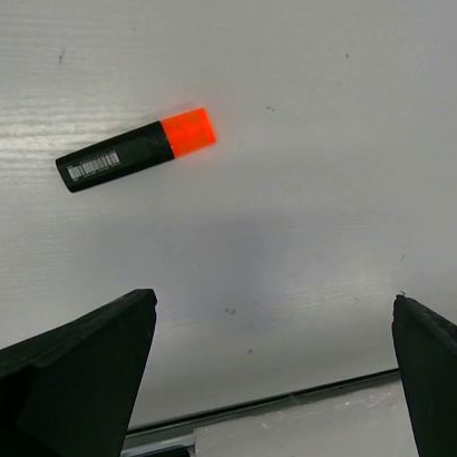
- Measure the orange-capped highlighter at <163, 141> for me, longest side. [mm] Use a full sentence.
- Lengthwise, the orange-capped highlighter at <163, 141> comes in at around 103 mm.
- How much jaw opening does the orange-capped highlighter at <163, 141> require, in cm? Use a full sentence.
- The estimated width of the orange-capped highlighter at <163, 141> is 2.5 cm.
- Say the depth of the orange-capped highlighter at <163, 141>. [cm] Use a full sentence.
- The estimated depth of the orange-capped highlighter at <163, 141> from the camera is 29.5 cm.
